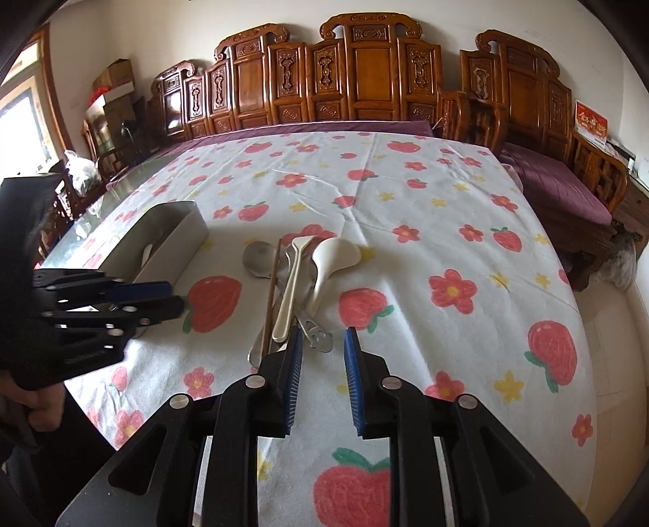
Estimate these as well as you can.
Q: How far back from the spot at pixel x=154, y=407 is the spot at pixel x=382, y=101 along the optical axis? I need it in inches.
A: 33.0 inches
Q: The spot at pixel x=291, y=452 — depth? I need it in inches.
A: 6.1 inches
Q: The spot at pixel x=507, y=358 vs the spot at pixel x=398, y=197, which is nearer the lens?
A: the spot at pixel x=507, y=358
Q: Guess how far the strawberry tablecloth at x=426, y=211 is from the lens. I need it in inches.
A: 13.1 inches
Q: how far apart the spot at pixel x=154, y=407 and the strawberry tablecloth at x=426, y=211
I need it in inches.
A: 16.3 inches
Q: Is the spot at pixel x=522, y=216 more than 8 inches from where the picture was taken? Reply YES or NO.
A: YES
Q: What's the distance to the spot at pixel x=211, y=198 from the camera position? I need it in inches.
A: 17.1 inches
